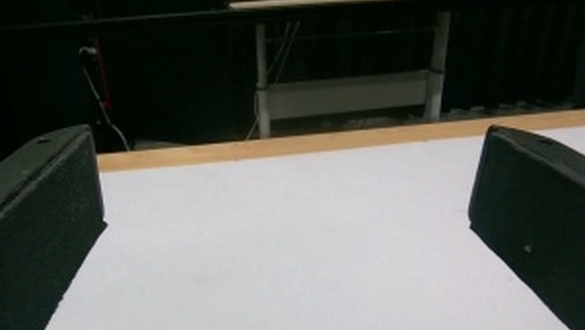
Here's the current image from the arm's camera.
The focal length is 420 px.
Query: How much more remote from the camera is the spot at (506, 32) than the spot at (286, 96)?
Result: roughly 61.2 centimeters
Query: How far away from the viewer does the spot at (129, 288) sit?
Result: roughly 26.0 centimeters
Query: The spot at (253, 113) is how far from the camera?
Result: roughly 220.2 centimeters
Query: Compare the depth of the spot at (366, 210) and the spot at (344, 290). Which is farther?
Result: the spot at (366, 210)
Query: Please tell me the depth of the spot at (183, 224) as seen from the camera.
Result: roughly 32.7 centimeters
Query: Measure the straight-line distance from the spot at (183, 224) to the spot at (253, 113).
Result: roughly 190.5 centimeters
